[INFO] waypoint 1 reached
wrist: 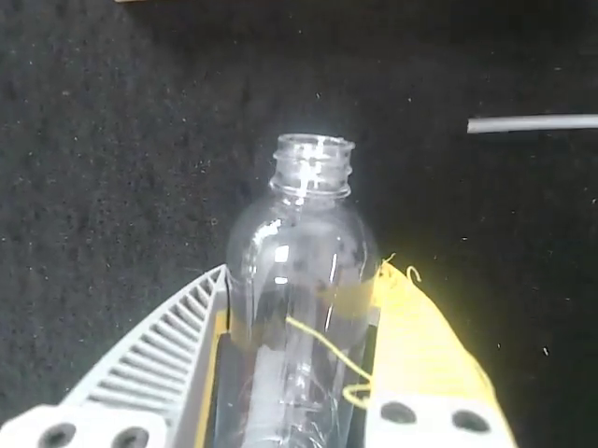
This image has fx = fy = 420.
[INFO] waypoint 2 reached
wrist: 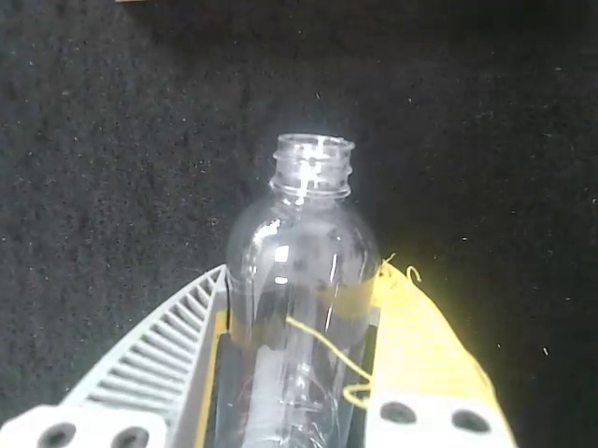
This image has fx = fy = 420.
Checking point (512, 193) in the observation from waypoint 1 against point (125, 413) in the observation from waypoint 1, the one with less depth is point (125, 413) in the observation from waypoint 1.
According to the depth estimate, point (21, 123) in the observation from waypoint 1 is 17.5 cm from the camera.
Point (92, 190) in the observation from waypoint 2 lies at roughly 17.5 cm from the camera.
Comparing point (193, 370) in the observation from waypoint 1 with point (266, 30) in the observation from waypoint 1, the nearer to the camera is point (193, 370) in the observation from waypoint 1.
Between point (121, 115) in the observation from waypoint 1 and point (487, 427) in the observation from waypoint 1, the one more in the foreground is point (487, 427) in the observation from waypoint 1.
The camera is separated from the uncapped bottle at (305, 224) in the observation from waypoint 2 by 11.0 cm.
